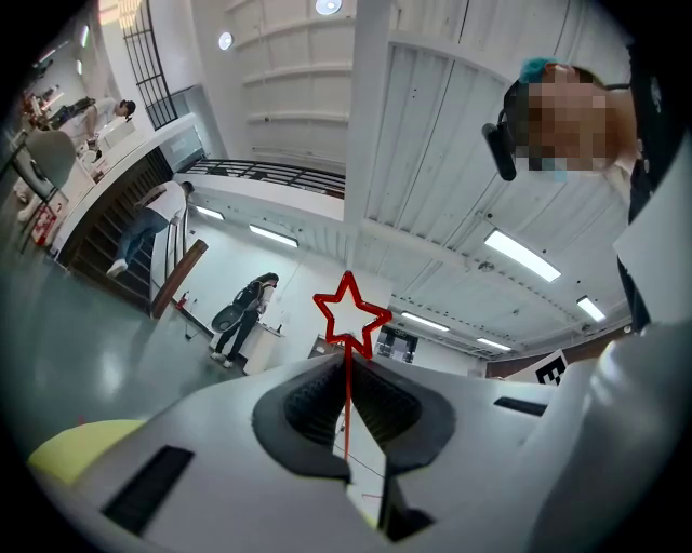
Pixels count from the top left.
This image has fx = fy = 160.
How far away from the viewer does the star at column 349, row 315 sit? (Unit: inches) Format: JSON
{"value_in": 106.0}

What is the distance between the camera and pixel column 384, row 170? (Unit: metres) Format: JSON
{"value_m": 1.485}

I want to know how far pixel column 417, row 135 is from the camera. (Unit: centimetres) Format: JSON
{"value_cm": 108.2}

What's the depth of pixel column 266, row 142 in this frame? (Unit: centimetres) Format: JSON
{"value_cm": 480.1}

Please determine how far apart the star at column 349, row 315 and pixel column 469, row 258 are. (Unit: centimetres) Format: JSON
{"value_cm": 202.6}

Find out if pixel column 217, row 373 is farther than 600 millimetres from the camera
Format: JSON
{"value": true}

